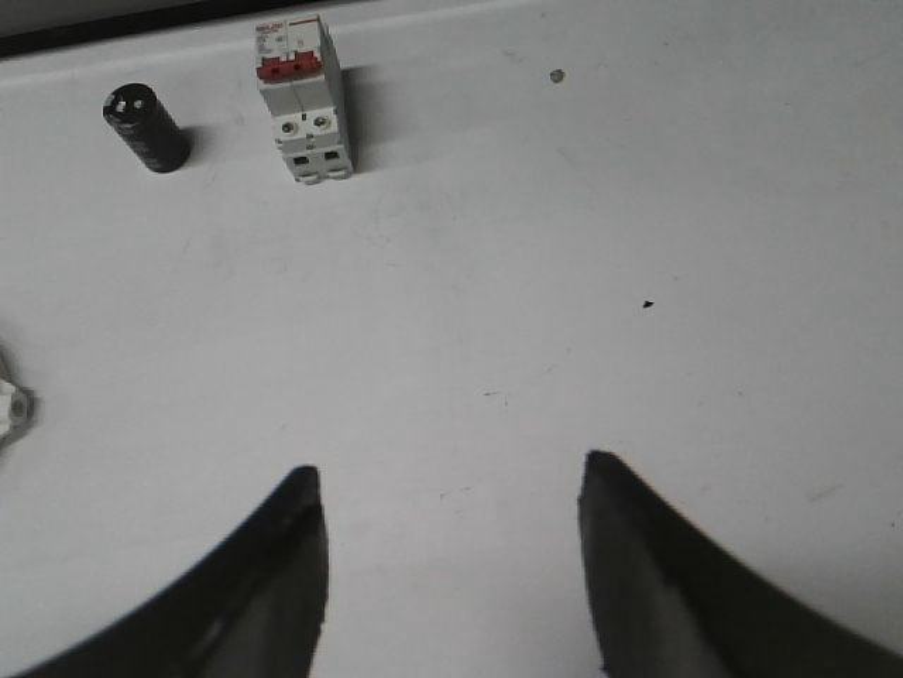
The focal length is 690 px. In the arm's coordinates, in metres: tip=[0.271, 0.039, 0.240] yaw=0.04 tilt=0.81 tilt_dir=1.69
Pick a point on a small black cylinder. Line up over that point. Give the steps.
Small black cylinder: pixel (136, 113)
Going straight down, the gripper lands at: (510, 607)
Gap right in the picture ≈ -0.189 m
Gap up in the picture ≈ 0.252 m
Picture right, in the arm's axes = (cos(yaw), sin(yaw)) = (cos(0.04), sin(0.04)) = (0.999, 0.040)
Picture up, in the arm's axes = (-sin(yaw), cos(yaw)) = (-0.040, 0.999)
Move = gap right * picture right + gap up * picture up = -0.189 * (0.999, 0.040) + 0.252 * (-0.040, 0.999) = (-0.199, 0.244) m
Target = tip + move = (0.271, 0.039) + (-0.199, 0.244) = (0.072, 0.283) m
Distance to move = sqrt((-0.199)^2 + 0.244^2) = 0.315 m
Lined up to begin with (within 0.02 m)? 0.315 >= 0.02, so no
